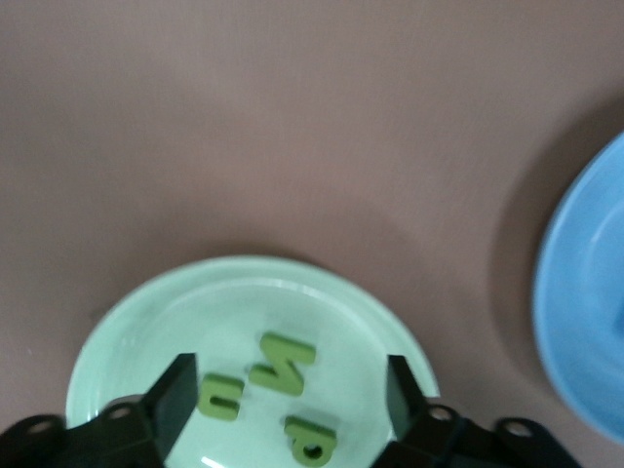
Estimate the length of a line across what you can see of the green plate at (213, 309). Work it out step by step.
True size ≈ 17.5 cm
Edge pixels: (77, 362), (427, 362)
Size in pixels = 427 − 77 = 350 px
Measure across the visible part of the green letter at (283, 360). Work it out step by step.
True size ≈ 3.0 cm
Edge pixels: (274, 389), (290, 340)
Size in pixels = √((290 − 274)² + (389 − 340)²) = 52 px
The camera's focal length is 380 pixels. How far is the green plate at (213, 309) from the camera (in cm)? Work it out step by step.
Depth = focal length × true size ÷ size in pixels = 380 × 17.5 ÷ 350 = 19.0 cm
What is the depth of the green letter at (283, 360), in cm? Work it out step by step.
Depth = focal length × true size ÷ size in pixels = 380 × 3.0 ÷ 52 = 21.9 cm
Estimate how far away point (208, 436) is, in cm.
22.2
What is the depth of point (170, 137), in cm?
19.4
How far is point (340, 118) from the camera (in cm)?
19.2
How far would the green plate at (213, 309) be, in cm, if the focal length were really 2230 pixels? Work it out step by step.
Depth = focal length × true size ÷ size in pixels = 2230 × 17.5 ÷ 350 = 111.5 cm
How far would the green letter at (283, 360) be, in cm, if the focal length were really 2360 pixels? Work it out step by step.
Depth = focal length × true size ÷ size in pixels = 2360 × 3.0 ÷ 52 = 136.2 cm
